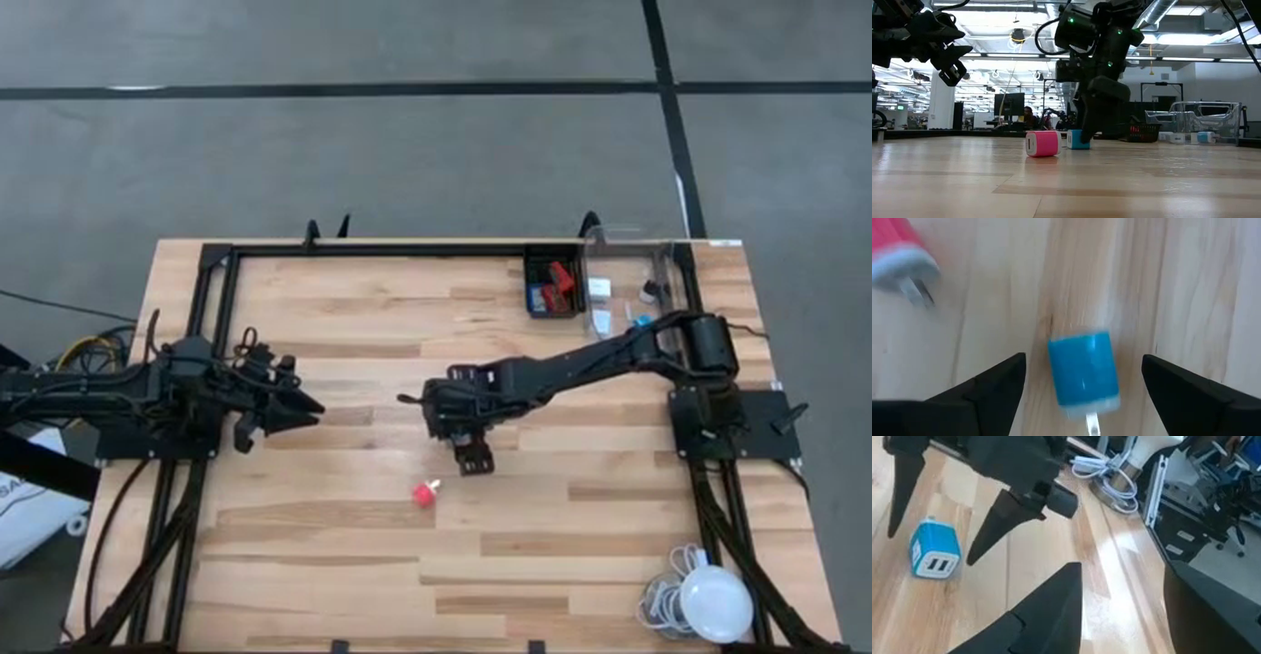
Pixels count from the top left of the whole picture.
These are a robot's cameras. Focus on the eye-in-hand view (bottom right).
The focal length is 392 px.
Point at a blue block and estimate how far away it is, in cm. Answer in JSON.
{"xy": [936, 551], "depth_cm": 31.0}
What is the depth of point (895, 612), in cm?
27.9
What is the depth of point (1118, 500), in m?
0.706
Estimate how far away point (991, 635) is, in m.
0.065
